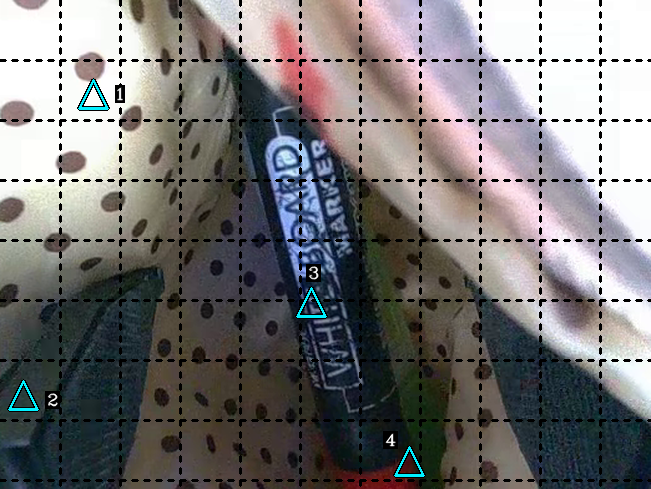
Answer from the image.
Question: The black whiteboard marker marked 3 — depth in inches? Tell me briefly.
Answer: Roughly 4.1 inches.

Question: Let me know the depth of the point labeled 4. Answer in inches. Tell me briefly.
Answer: Depth: 4.6 inches.

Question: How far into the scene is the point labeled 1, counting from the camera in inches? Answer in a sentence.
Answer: The point labeled 1 sits about 2.8 inches away.

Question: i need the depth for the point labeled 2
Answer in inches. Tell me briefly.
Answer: About 2.3 inches.

